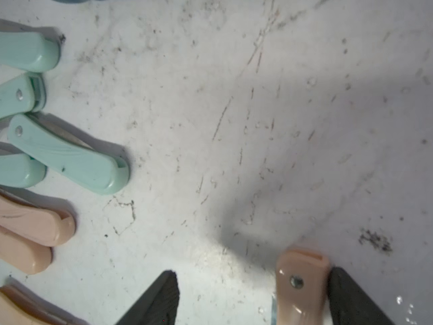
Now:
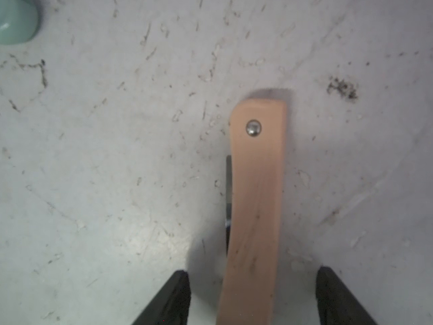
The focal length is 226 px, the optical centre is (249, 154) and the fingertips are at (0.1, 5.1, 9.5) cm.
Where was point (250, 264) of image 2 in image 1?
out of view
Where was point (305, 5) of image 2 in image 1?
[332, 163]
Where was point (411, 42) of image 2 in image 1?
out of view
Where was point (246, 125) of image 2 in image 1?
[289, 278]
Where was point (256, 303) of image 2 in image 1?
out of view
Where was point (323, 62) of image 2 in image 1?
[353, 215]
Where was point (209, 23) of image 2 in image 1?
[248, 178]
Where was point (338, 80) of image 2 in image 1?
[370, 233]
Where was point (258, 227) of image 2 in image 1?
out of view
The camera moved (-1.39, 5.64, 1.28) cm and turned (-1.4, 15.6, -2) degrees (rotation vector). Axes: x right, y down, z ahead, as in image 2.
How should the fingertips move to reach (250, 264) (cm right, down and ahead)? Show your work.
In image 1: out of view, so can't triangulate
Depth by eye ≈ 8.9 cm
Right of the camera ≈ 0.0 cm
Down from the camera ≈ 4.0 cm
From the fingertips = (right, down, depth) − fingertips = (0.0, 4.0, 8.9) − (0.1, 5.1, 9.5) = (-0.1, -1.1, -0.6) cm
Between the fingers? maybe
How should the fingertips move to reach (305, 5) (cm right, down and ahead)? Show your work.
In image 1: (332, 163)
Lens distortion: small
Corrected for the turn = (332, 163) rotated by (1.4, -15.6, 2) degrees = (267, 159)
Parallax in y = 159 − 5 = 154 px
Pixels from centre = 159 − 154 = 5 px
Depth = (focal length × move down − pixels from centre × move ahead) / parallax = (226 × 5.64 − 5 × 1.28) / 154 = (1274.64 − 6.4) / 154 = 1268.24 / 154 = 8.2 cm
Right of the camera ≈ 2.0 cm
Down from the camera ≈ -5.0 cm
From the fingertips = (right, down, depth) − fingertips = (2.0, -5.0, 8.2) − (0.1, 5.1, 9.5) = (1.9, -10.1, -1.3) cm
Between the fingers? no
